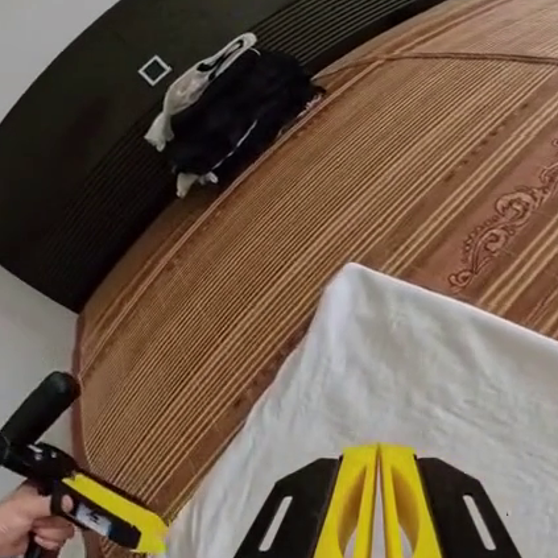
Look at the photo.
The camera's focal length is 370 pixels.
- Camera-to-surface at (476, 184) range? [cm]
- I'd say 36.2 centimetres.
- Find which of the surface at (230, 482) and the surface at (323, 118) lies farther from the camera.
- The surface at (323, 118) is further.
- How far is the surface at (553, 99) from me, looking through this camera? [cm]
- Close to 38.6 centimetres.
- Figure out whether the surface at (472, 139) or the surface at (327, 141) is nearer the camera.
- The surface at (472, 139), it seems.
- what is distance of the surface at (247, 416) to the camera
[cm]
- Approximately 36.7 centimetres.
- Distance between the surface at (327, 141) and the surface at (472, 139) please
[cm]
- approx 26.2 centimetres
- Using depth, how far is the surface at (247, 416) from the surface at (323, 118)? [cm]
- roughly 56.5 centimetres
